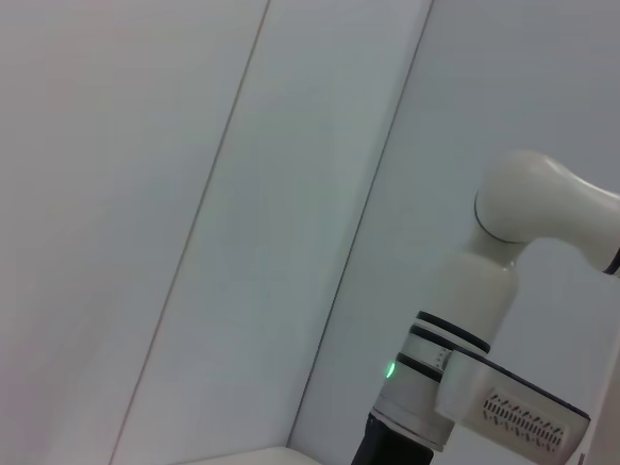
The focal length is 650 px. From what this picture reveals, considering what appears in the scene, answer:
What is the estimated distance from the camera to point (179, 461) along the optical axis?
0.749 m

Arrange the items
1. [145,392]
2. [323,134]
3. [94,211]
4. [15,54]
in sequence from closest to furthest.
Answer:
1. [15,54]
2. [94,211]
3. [145,392]
4. [323,134]

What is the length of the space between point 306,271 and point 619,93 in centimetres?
47.4

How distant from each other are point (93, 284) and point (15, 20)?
0.725 feet

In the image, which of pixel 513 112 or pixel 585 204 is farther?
pixel 513 112

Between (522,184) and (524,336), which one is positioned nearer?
(522,184)

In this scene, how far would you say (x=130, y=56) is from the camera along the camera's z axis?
1.737 feet

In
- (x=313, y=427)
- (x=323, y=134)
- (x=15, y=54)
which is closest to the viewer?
(x=15, y=54)

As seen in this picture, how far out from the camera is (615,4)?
87.9 centimetres

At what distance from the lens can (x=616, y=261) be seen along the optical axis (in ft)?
1.520

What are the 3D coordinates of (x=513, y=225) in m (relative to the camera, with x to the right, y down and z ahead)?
(0.149, -0.005, 0.479)

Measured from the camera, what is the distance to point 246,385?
82.9 cm

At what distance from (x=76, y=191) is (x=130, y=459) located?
306 millimetres

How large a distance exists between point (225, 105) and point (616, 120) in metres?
0.526

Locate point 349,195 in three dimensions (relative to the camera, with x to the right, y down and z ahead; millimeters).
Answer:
(57, -54, 935)

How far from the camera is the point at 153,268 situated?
24.29 inches

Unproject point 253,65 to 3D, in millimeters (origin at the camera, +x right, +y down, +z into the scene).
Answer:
(-58, -172, 670)

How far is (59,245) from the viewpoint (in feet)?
1.690

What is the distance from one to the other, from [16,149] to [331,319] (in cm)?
60.5

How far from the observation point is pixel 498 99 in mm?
926

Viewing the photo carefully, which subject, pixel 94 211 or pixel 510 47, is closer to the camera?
pixel 94 211

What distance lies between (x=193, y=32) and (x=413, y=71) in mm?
491

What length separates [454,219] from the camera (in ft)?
3.036
